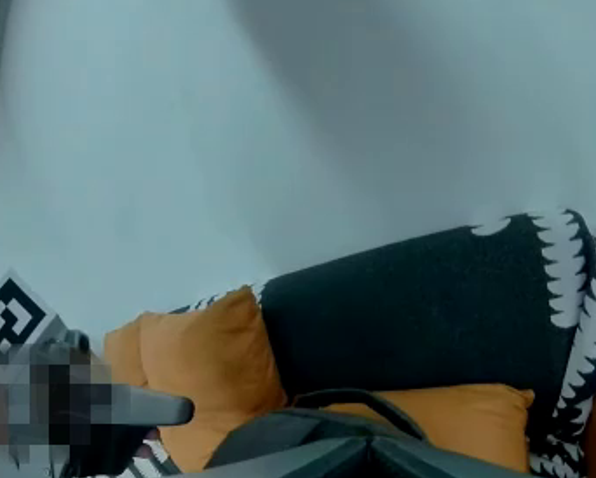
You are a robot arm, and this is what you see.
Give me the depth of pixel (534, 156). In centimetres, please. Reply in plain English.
The estimated depth of pixel (534, 156) from the camera is 22.9 cm.
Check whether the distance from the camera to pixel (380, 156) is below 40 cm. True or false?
True.
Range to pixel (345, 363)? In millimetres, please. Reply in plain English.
Pixel (345, 363) sits 341 mm from the camera.
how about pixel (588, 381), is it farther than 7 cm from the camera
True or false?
True.
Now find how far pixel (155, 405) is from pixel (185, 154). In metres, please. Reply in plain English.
The 3D distance between pixel (185, 154) and pixel (155, 405) comes to 0.460 m.
